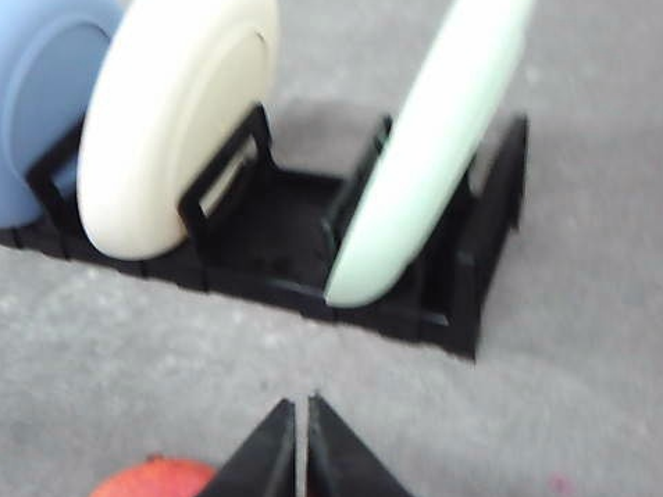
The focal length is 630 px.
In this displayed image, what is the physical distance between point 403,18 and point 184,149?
38.0cm

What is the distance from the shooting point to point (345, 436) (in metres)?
0.106

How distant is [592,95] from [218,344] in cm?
34.7

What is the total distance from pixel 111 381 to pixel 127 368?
0.011 meters

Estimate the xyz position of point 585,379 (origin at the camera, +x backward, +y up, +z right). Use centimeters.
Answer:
(-33.1, -6.8, 13.1)

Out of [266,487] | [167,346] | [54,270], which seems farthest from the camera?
[54,270]

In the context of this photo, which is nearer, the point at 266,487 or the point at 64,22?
the point at 266,487

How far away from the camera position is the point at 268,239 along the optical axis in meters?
0.439

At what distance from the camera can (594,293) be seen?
0.369 m

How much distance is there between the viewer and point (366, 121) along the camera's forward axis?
531 mm

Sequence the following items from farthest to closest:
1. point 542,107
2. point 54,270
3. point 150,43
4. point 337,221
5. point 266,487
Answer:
1. point 542,107
2. point 54,270
3. point 337,221
4. point 150,43
5. point 266,487

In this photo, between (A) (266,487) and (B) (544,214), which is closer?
(A) (266,487)

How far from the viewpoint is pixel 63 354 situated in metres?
0.396

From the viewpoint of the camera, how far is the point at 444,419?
0.325 metres

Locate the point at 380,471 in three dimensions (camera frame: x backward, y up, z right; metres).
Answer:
(-0.094, -0.033, 0.007)

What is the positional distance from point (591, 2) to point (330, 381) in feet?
1.526

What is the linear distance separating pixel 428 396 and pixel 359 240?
0.120 m

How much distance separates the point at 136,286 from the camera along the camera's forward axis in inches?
16.98

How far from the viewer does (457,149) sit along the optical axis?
25.4 cm

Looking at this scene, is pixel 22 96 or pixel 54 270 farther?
pixel 54 270

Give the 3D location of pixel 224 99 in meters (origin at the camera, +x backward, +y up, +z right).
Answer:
(-0.371, 0.088, -0.063)

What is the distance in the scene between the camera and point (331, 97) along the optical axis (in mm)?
564

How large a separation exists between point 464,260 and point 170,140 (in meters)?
0.164
